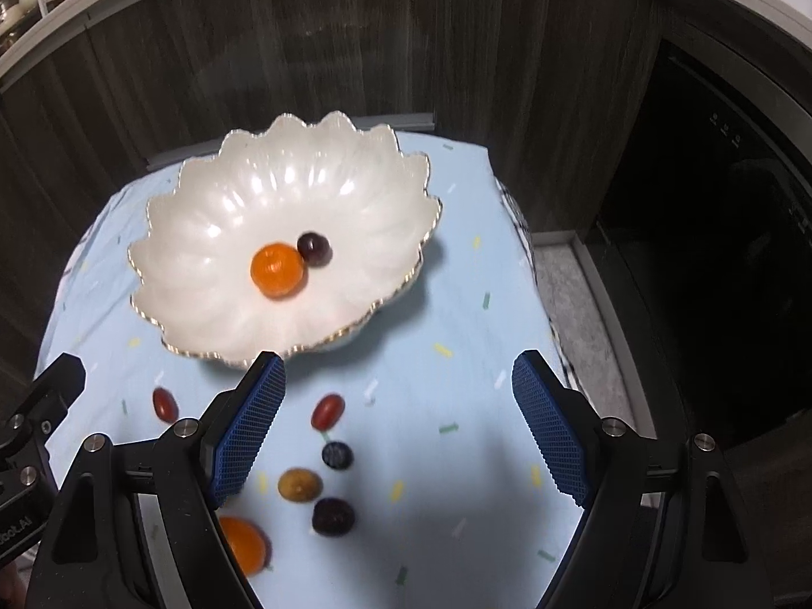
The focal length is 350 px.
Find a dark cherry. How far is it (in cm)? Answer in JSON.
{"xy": [315, 251], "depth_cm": 30.2}
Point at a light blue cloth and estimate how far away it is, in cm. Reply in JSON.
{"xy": [468, 510], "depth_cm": 19.1}
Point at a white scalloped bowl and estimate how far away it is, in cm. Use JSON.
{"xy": [331, 179], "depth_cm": 37.7}
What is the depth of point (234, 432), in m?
0.07
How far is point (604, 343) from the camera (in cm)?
76.2
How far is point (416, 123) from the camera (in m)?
0.60
